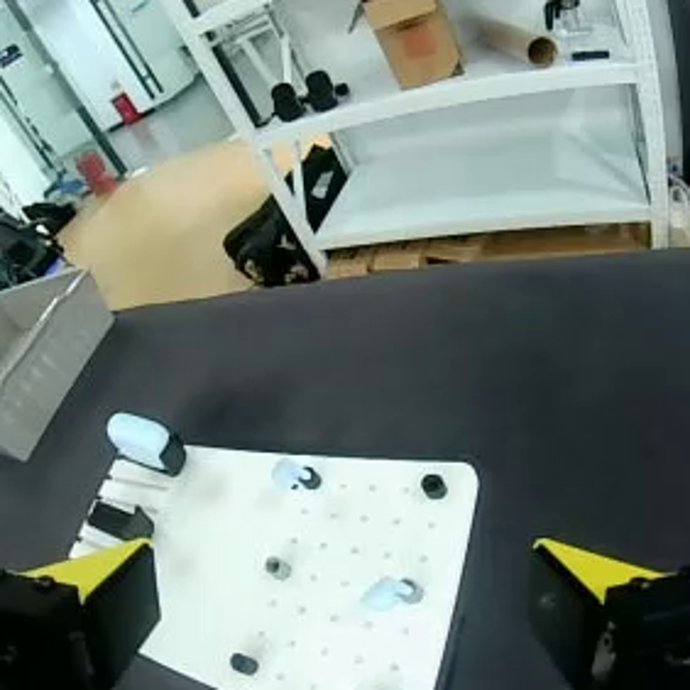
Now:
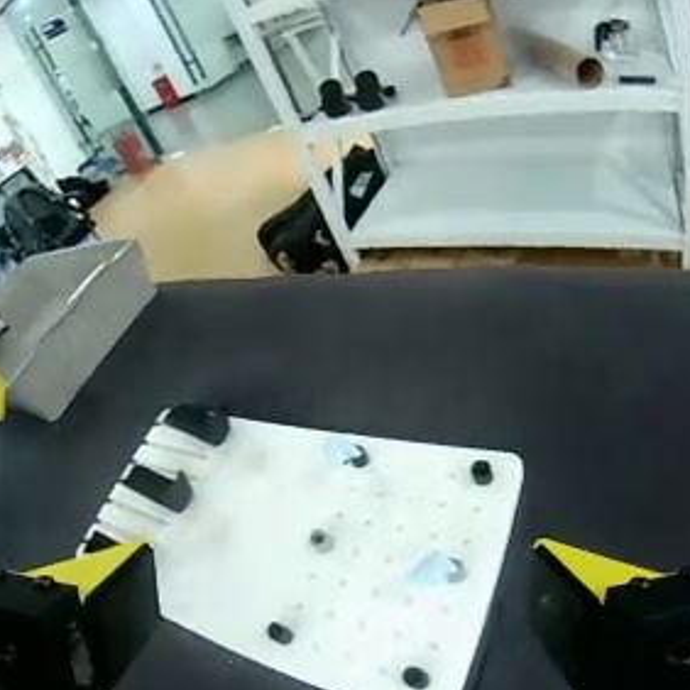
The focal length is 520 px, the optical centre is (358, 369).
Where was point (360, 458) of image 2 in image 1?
[312, 480]
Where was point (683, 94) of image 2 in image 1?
[638, 64]
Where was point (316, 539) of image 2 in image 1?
[273, 566]
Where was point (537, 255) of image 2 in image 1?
[503, 241]
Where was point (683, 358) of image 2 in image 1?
[645, 345]
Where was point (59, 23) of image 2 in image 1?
[13, 49]
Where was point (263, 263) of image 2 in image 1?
[230, 274]
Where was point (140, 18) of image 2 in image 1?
[93, 37]
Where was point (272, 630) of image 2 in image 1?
[236, 660]
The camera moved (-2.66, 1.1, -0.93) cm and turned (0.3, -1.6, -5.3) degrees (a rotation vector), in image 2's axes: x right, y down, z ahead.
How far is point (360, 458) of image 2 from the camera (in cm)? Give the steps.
In image 1: (312, 480)
Lens distortion: small
With the camera's turn undone = (312, 480) rotated by (-0.3, 1.6, 5.3) degrees = (316, 479)
Shift in x = 316 - 360 = -44 px
Pixels from centre = 316 - 358 = -42 px
Depth = (focal length · move right - pixels from centre · move ahead) / shift = (520 · (-2.66) - (-42) · (-0.93)) / (-44) = (-1383.2 - 39.06) / (-44) = -1422.26 / (-44) = 32.3 cm
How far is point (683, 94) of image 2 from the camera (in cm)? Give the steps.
In image 1: (638, 64)
Lens distortion: too large to triangulate
Depth by eye ≈ 90.8 cm
